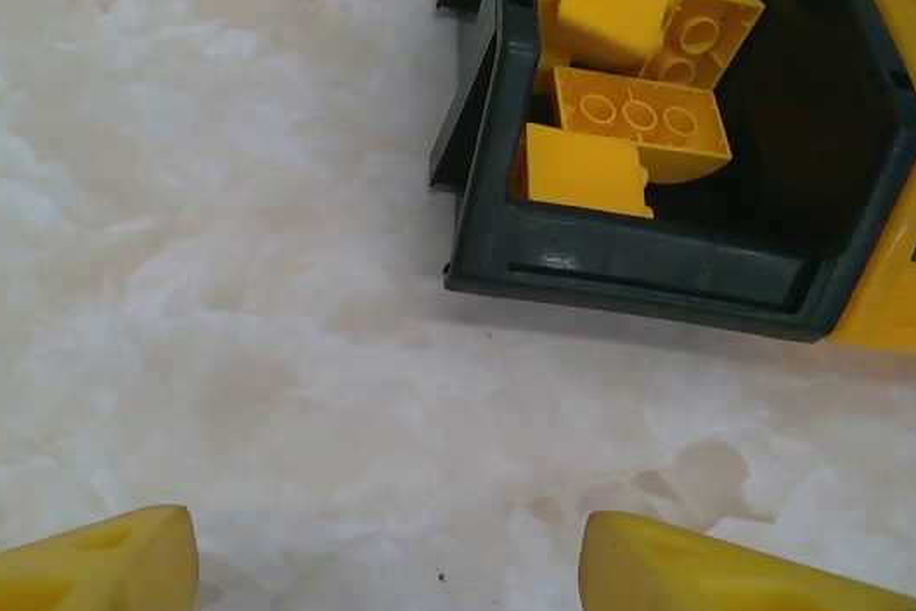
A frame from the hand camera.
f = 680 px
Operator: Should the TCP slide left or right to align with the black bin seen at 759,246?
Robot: right
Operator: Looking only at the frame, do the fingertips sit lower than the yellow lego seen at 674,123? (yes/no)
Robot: yes
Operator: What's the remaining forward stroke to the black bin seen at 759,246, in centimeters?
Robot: 11.4 centimeters
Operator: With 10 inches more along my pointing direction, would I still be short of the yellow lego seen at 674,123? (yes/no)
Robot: no
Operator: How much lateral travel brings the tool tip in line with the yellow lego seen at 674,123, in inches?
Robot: right by 4.0 inches
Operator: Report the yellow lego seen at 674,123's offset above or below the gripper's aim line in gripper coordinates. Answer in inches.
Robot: up by 0.8 inches
